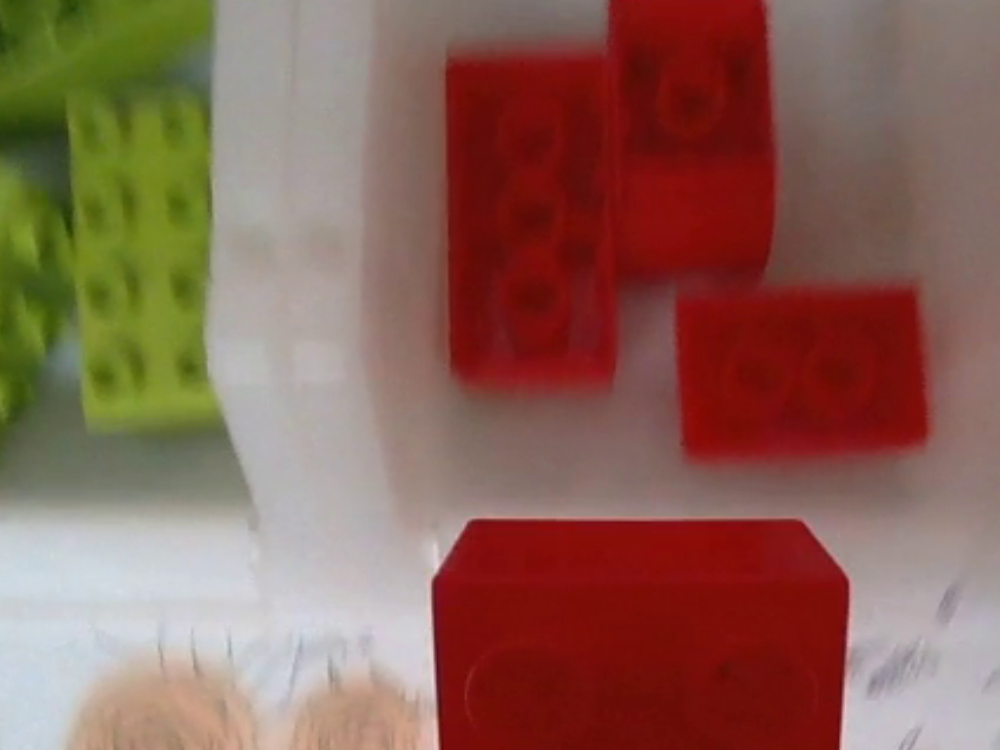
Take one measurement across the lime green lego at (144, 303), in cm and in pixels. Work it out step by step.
Real size: about 6.5 cm
Edges: (138, 101), (148, 431)
Size in pixels = sqrt((148 - 138)^2 + (431 - 101)^2) = 330 px
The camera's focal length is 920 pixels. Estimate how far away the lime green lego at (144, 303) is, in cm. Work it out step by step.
Distance from the camera = focal length * real size / size in pixels = 920 * 6.5 / 330 = 18.1 cm
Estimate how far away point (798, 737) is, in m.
0.07
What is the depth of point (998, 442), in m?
0.15
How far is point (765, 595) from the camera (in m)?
0.07
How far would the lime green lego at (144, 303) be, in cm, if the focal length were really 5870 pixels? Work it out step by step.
Distance from the camera = focal length * real size / size in pixels = 5870 * 6.5 / 330 = 115.6 cm
